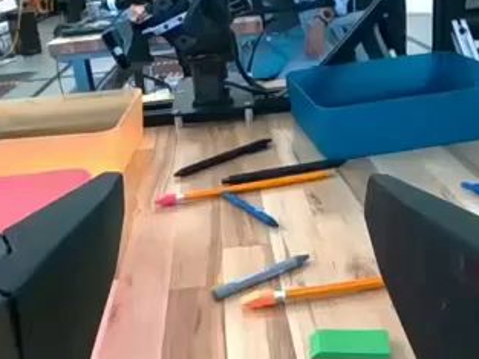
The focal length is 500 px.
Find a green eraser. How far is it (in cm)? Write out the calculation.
Pixel: (335, 344)
Edge pixels: (309, 346), (389, 346)
Size in the image = 389 - 309 = 80 px
Real size ≈ 4.9 cm
Distance from the camera = focal length * real size / size in the image = 500 * 4.9 / 80 = 30.6 cm
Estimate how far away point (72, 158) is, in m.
0.593
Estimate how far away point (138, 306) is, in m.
0.382
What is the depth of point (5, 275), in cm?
6.2
